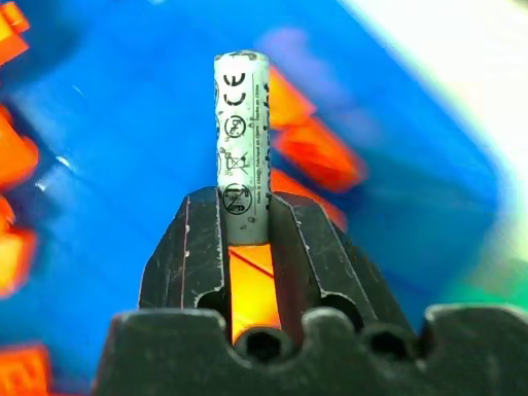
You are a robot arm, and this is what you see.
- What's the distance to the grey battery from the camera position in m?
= 0.105
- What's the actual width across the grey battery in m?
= 0.014
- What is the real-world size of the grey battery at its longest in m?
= 0.050
